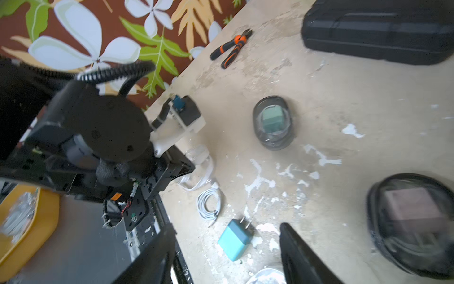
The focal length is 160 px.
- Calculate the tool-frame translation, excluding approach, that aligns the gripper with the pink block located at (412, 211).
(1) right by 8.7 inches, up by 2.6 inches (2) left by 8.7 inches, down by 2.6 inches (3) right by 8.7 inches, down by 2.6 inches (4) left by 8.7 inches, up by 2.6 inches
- (3)
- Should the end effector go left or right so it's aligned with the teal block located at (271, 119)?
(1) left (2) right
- (2)
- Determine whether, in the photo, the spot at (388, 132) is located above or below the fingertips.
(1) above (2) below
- (1)
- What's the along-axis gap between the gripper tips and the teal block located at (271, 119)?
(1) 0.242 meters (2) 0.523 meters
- (1)
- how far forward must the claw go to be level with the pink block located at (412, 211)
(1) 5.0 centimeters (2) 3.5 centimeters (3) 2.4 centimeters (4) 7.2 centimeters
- (4)
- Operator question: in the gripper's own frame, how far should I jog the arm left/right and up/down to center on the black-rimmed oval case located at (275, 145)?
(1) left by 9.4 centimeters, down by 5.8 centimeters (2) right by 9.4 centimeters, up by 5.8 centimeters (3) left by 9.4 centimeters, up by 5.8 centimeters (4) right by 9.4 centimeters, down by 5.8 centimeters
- (4)
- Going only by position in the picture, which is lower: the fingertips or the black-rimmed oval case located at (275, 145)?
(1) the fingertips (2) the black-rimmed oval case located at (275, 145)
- (1)
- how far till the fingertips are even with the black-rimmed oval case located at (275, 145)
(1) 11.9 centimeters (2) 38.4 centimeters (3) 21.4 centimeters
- (3)
